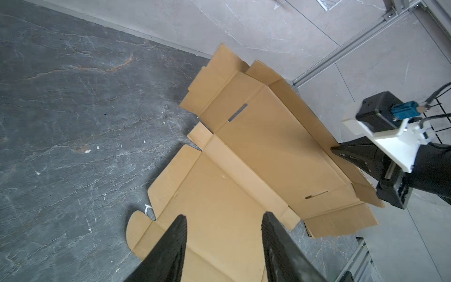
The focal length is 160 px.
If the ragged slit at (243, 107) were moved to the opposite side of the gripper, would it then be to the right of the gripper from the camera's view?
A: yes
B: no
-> B
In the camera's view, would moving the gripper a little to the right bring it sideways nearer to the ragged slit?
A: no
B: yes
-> B
